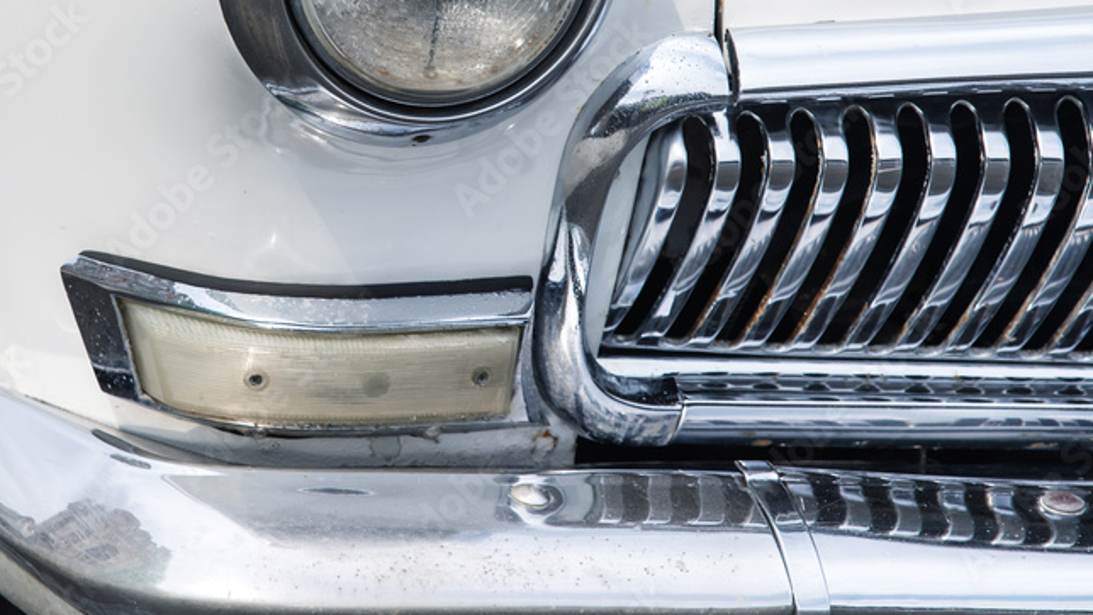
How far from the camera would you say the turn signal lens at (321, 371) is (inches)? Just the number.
52.3

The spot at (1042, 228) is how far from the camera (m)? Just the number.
1.433

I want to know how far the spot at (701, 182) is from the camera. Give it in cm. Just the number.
140.3

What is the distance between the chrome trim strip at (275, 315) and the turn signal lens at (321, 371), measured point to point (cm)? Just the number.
4.1

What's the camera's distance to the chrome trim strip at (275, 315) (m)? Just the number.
1.321

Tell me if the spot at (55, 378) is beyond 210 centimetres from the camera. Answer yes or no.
No.

